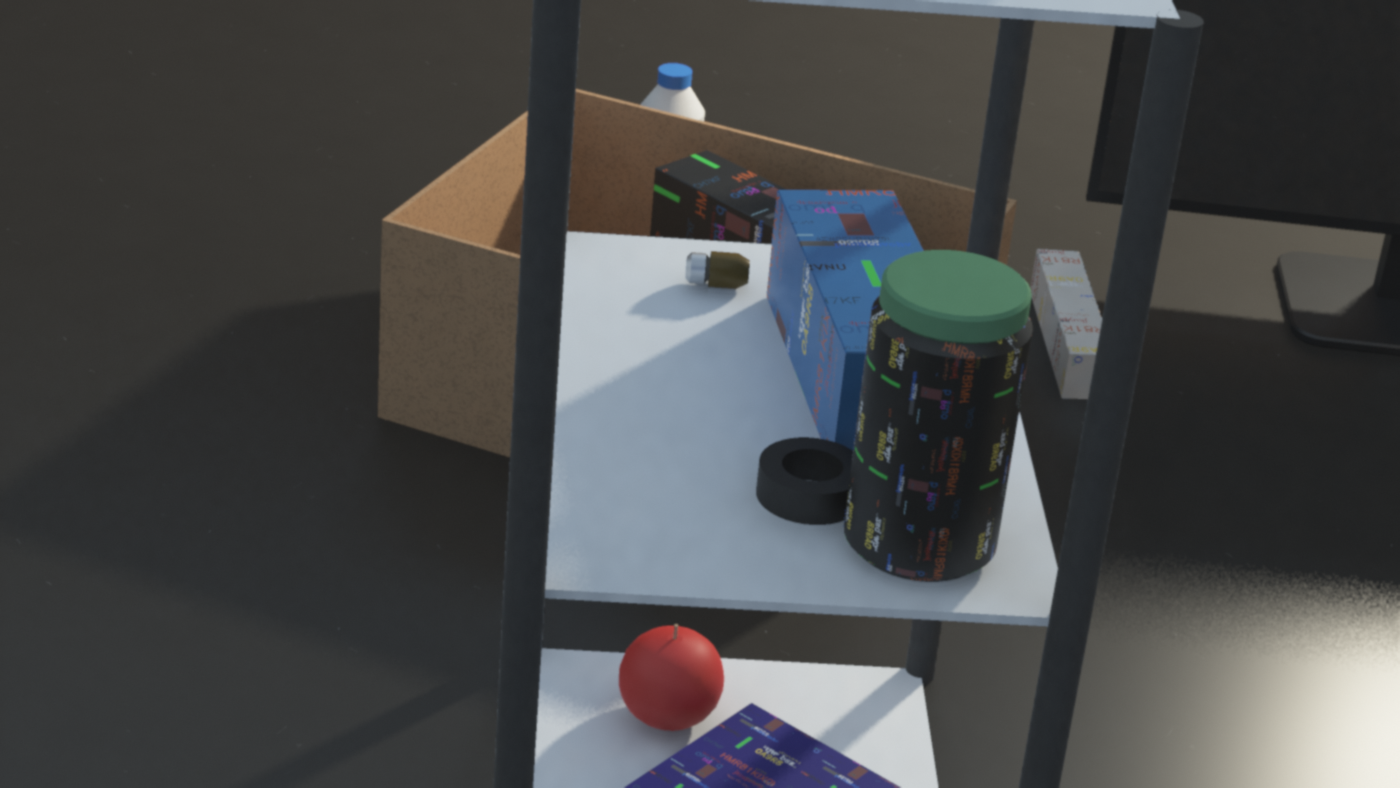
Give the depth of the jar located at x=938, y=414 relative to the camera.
The depth of the jar located at x=938, y=414 is 1.24 m.
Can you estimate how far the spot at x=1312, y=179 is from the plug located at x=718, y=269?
From the plug located at x=718, y=269 to the spot at x=1312, y=179 it is 0.89 m.
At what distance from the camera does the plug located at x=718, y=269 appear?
The plug located at x=718, y=269 appears at a camera distance of 1.53 m.
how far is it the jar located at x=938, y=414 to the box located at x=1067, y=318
The distance of the jar located at x=938, y=414 from the box located at x=1067, y=318 is about 0.94 m.
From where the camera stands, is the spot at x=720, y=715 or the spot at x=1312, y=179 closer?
Comparing the spot at x=720, y=715 with the spot at x=1312, y=179, the nearer to the camera is the spot at x=720, y=715.
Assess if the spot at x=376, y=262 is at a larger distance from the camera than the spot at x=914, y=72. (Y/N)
N
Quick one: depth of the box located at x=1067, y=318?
The distance from the camera to the box located at x=1067, y=318 is 2.15 m.
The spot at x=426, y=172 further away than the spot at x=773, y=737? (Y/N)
Y
